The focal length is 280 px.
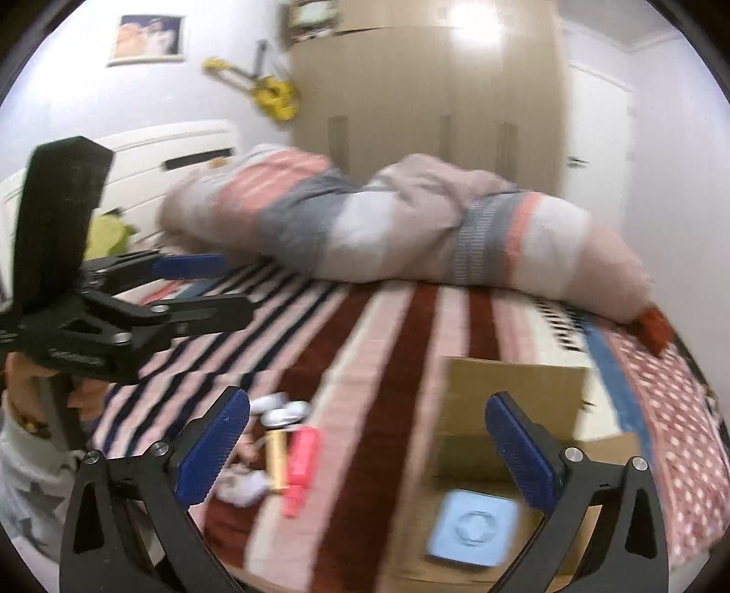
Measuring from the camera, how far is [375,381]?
428 millimetres

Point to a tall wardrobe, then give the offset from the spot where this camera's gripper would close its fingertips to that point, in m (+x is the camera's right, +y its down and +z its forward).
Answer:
(424, 105), offset (0.434, -1.501, 1.445)

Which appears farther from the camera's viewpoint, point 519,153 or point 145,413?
point 519,153

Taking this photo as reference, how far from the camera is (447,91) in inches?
57.57

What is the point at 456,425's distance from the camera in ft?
0.734

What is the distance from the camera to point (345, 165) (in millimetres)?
2008

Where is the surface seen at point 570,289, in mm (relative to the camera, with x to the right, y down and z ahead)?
(488, -51, 534)

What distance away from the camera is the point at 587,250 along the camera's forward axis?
0.474 metres

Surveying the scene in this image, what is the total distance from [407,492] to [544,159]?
2.171 m

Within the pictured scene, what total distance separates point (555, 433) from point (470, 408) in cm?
9.7

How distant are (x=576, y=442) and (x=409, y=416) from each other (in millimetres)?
226

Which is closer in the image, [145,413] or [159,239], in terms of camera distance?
[145,413]

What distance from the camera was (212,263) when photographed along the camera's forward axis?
0.193 meters

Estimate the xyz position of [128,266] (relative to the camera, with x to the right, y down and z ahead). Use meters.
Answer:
(-0.160, -0.031, 0.140)

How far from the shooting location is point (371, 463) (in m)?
0.311

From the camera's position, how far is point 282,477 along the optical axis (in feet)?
0.938

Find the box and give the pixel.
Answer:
[516,397]

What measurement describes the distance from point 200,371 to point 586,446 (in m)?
0.588

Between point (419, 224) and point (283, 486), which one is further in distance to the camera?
point (419, 224)

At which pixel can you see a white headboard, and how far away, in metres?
(151, 160), 0.850 metres
